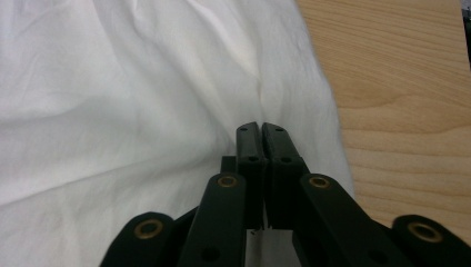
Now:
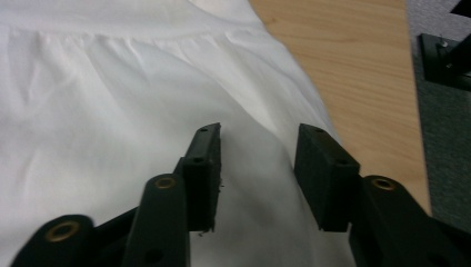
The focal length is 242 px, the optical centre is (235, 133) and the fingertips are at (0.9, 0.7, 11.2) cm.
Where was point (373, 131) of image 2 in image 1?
[420, 78]
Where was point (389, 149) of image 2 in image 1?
[437, 96]
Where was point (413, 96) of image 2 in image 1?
[464, 43]
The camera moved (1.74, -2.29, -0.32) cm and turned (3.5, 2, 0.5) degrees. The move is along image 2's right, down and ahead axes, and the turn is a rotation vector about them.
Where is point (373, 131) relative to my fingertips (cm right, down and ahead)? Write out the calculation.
Match in image 1: (420, 78)
Lens distortion: small
Corrected for the turn = (420, 78) rotated by (-3.5, -2, -0.5) degrees = (404, 93)
Parallax in y = 93 - 131 = -38 px
Pixels from centre = 93 - 133 = -40 px
Depth = (focal length * move down - pixels from centre * move ahead) / parallax = (242 * (-2.29) - (-40) * (-0.32)) / (-38) = (-554.18 - 12.8) / (-38) = -566.98 / (-38) = 14.9 cm
Right of the camera = (x - centre x) * depth / focal length = (373 - 235) * 14.9 / 242 = 8.5 cm
Down from the camera = (y - centre y) * depth / focal length = (131 - 133) * 14.9 / 242 = -0.1 cm
Offset = (right, down, depth) - fingertips = (8.5, -0.1, 14.9) - (0.9, 0.7, 11.2) = (7.6, -0.8, 3.7) cm
Between the fingers? no
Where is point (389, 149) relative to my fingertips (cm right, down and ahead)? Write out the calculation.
Match in image 1: (437, 96)
Lens distortion: small
Corrected for the turn = (437, 96) rotated by (-3.5, -2, -0.5) degrees = (421, 110)
Parallax in y = 110 - 149 = -39 px
Pixels from centre = 110 - 133 = -23 px
Depth = (focal length * move down - pixels from centre * move ahead) / parallax = (242 * (-2.29) - (-23) * (-0.32)) / (-39) = (-554.18 - 7.36) / (-39) = -561.54 / (-39) = 14.4 cm
Right of the camera = (x - centre x) * depth / focal length = (389 - 235) * 14.4 / 242 = 9.2 cm
Down from the camera = (y - centre y) * depth / focal length = (149 - 133) * 14.4 / 242 = 1.0 cm
Offset = (right, down, depth) - fingertips = (9.2, 1.0, 14.4) - (0.9, 0.7, 11.2) = (8.3, 0.3, 3.2) cm
Between the fingers? no
